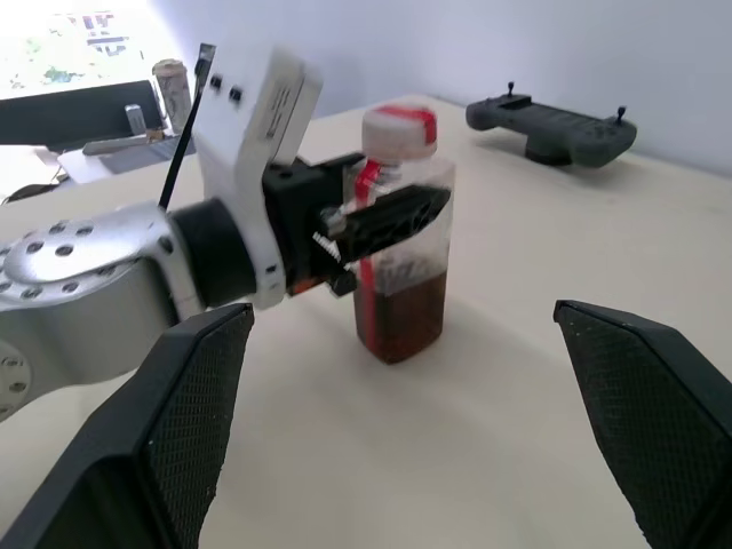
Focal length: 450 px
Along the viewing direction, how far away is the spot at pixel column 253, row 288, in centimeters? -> roughly 21.2 cm
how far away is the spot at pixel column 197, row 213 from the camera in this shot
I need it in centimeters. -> roughly 20.2 cm
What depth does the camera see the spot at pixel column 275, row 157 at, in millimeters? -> roughly 192 mm
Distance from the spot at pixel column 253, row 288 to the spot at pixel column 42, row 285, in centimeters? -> roughly 8.2 cm
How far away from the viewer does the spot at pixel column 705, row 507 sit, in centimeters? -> roughly 6.0 cm
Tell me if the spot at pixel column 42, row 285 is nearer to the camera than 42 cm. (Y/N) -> Y
